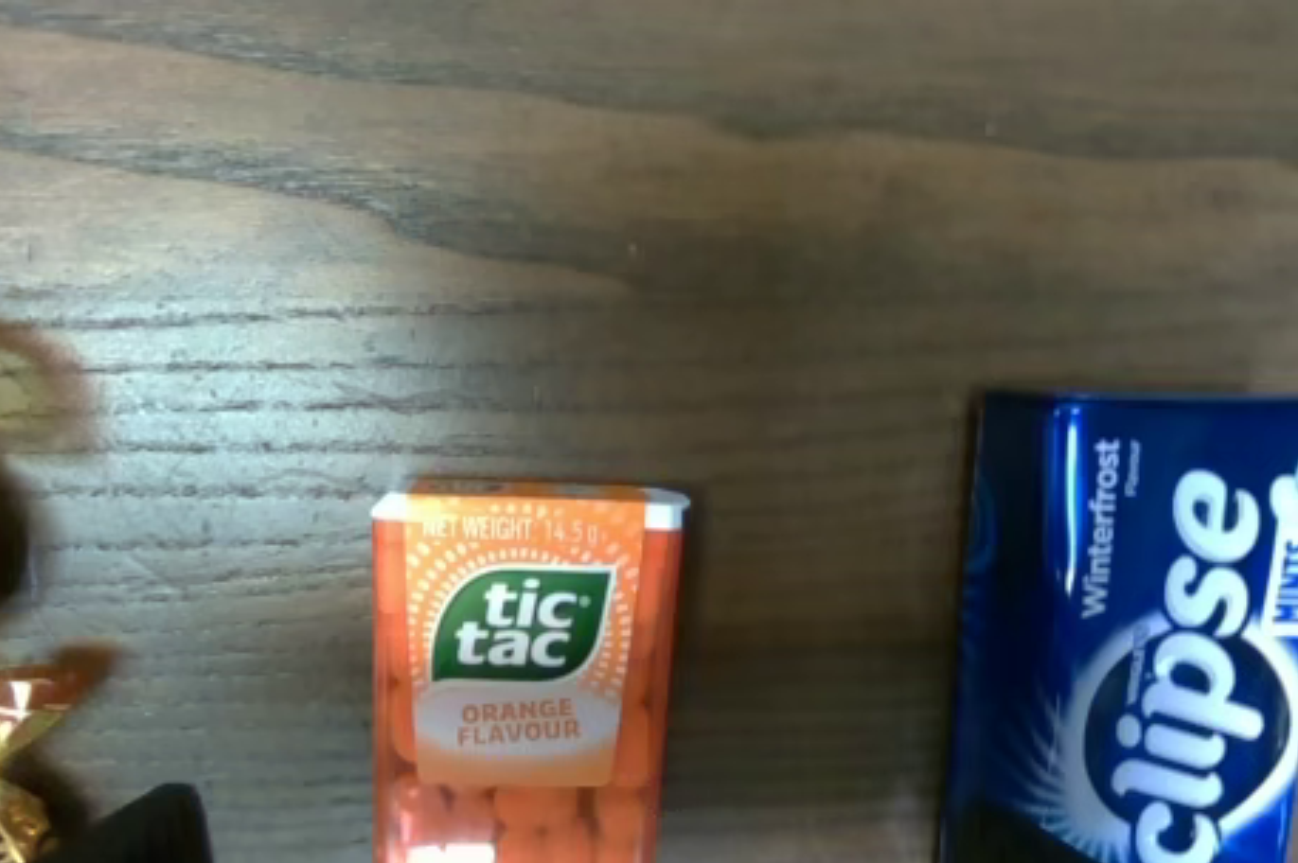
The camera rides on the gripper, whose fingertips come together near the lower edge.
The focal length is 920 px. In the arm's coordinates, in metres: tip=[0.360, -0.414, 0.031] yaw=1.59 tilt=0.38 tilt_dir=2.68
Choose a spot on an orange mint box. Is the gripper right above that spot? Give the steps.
Orange mint box: pixel (526, 722)
Where the gripper would land: (542, 780)
Offset right in the image ≈ -0.002 m
Offset up in the image ≈ 0.008 m
Image right, in the arm's axes = (cos(yaw), sin(yaw)) = (cos(1.59), sin(1.59)) = (-0.019, 1.000)
Image up, in the arm's axes = (-sin(yaw), cos(yaw)) = (-1.000, -0.019)
Move = offset right × image right + offset up × image up = -0.002 × (-0.019, 1.000) + 0.008 × (-1.000, -0.019) = (-0.008, -0.002) m
Target = tip + move = (0.360, -0.414) + (-0.008, -0.002) = (0.352, -0.416) m
Length of the move = √((-0.008)² + (-0.002)²) = 0.008 m
Lined up (within 0.02 m)? 0.008 < 0.02, so yes
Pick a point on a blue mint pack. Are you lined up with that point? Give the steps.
Blue mint pack: pixel (1160, 682)
Where the gripper would land: (542, 780)
Offset right in the image ≈ 0.071 m
Offset up in the image ≈ 0.015 m
Image right, in the arm's axes = (cos(yaw), sin(yaw)) = (cos(1.59), sin(1.59)) = (-0.019, 1.000)
Image up, in the arm's axes = (-sin(yaw), cos(yaw)) = (-1.000, -0.019)
Move = offset right × image right + offset up × image up = 0.071 × (-0.019, 1.000) + 0.015 × (-1.000, -0.019) = (-0.016, 0.071) m
Target = tip + move = (0.360, -0.414) + (-0.016, 0.071) = (0.344, -0.343) m
Length of the move = √((-0.016)² + 0.071²) = 0.073 m
Lined up (within 0.02 m)? 0.073 ≥ 0.02, so no
